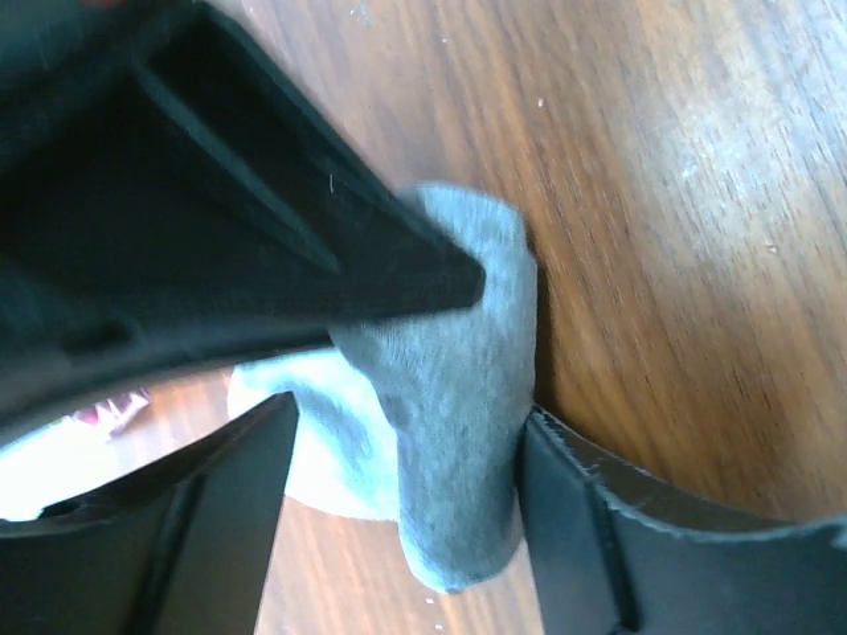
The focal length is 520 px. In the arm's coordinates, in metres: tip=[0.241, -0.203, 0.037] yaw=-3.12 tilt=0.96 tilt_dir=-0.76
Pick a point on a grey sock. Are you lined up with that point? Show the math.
Grey sock: at (455, 397)
Spot straight below the gripper: (463, 384)
Gap right in the picture ≈ 0.030 m
Gap up in the picture ≈ 0.015 m, after correcting for the viewing angle (in raw pixels, the point is below the landing spot)
Picture right, in the arm's axes = (cos(yaw), sin(yaw)) = (cos(-3.12), sin(-3.12)) = (-1.000, -0.022)
Picture up, in the arm's axes = (-sin(yaw), cos(yaw)) = (0.022, -1.000)
Move = gap right · picture right + gap up · picture up = 0.030 · (-1.000, -0.022) + 0.015 · (0.022, -1.000) = (-0.030, -0.016) m
New position = tip + move = (0.241, -0.203) + (-0.030, -0.016) = (0.211, -0.219) m
Length of the move = √((-0.030)² + (-0.016)²) = 0.034 m
Lined up (within 0.02 m)? 0.034 ≥ 0.02, so no
